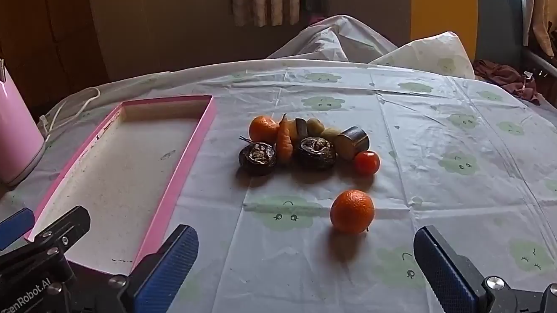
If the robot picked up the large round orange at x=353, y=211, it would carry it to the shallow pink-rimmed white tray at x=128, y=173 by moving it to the left in the frame.
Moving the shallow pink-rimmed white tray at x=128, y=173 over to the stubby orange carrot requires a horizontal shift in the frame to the right.
